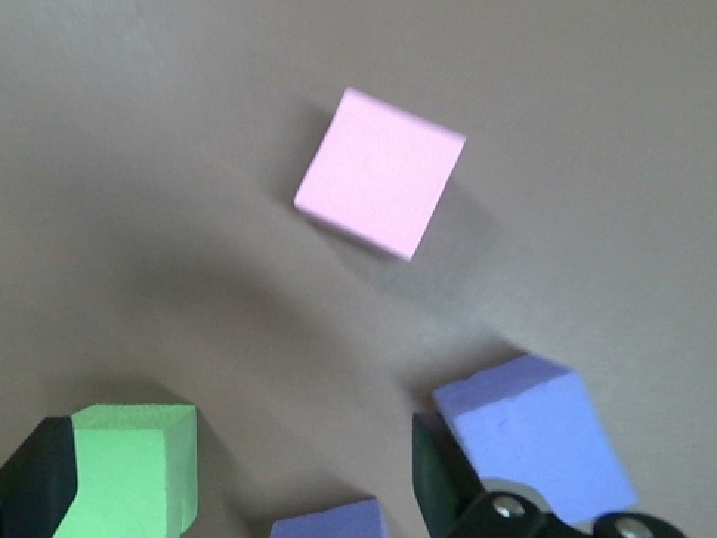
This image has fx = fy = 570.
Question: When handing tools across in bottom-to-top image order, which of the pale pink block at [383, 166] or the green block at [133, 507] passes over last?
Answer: the pale pink block

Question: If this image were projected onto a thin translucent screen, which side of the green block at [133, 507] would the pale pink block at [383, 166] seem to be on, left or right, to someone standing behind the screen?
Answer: left

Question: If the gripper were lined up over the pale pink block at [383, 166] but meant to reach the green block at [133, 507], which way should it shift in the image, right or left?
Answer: left

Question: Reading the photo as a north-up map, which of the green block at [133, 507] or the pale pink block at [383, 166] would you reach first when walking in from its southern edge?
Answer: the green block

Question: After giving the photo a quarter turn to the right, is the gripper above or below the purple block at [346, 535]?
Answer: above

